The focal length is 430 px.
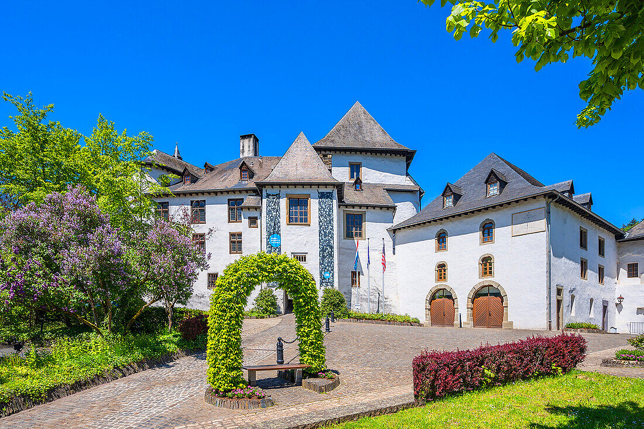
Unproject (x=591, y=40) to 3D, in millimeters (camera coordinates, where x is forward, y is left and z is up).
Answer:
(4031, -2507, 1623)

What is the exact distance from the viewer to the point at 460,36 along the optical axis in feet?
13.4

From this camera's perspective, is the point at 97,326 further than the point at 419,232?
No

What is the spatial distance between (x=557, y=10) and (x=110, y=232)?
1380 cm

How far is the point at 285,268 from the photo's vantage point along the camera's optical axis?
10.5m

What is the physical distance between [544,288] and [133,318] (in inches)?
835

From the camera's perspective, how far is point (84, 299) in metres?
14.1

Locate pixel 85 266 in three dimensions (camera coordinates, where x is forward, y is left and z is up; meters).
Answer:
(13.12, 7.18, -1.59)

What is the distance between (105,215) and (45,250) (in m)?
2.08

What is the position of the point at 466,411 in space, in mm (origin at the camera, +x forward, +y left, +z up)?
(7930, -2645, -3600)

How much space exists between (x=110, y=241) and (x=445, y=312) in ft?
74.6

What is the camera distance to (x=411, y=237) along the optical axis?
109 feet

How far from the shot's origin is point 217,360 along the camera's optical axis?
945cm

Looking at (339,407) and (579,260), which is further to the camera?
(579,260)

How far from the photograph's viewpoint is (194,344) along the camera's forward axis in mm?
16203

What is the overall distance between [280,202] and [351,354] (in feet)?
57.0

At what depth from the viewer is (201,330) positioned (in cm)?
1756

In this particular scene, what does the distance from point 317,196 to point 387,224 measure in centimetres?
731

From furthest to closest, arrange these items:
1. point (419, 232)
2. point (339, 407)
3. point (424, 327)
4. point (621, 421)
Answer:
point (419, 232) > point (424, 327) > point (339, 407) > point (621, 421)

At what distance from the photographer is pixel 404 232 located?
3384 cm

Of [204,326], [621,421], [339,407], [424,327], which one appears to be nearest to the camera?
[621,421]

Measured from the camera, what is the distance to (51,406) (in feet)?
30.9

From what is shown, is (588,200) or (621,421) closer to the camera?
(621,421)
